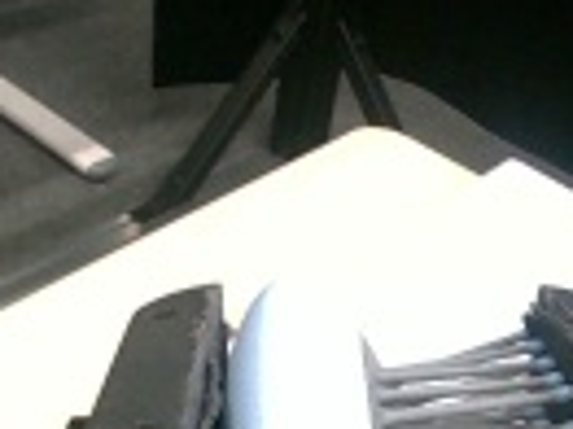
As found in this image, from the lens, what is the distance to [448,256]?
501 millimetres

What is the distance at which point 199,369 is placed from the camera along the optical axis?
0.09 m

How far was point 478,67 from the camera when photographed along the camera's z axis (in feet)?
5.06

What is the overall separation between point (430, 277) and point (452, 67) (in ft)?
3.75

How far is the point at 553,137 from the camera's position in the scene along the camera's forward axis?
4.948 ft

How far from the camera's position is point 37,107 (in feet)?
5.71

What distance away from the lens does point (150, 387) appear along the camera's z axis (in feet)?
0.28

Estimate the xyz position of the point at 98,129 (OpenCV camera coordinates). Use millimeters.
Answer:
(-344, -152, 1773)

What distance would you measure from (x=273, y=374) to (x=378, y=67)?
63.72 inches

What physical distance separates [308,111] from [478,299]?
1221 millimetres

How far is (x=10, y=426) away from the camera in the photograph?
39.1 cm

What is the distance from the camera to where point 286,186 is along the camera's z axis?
56.4cm

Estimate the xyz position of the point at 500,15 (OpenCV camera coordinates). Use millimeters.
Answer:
(327, -299, 1477)

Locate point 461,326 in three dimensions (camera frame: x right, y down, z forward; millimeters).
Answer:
(85, 55, 458)

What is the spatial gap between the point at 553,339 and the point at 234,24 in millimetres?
1551

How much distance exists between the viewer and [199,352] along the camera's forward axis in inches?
3.78
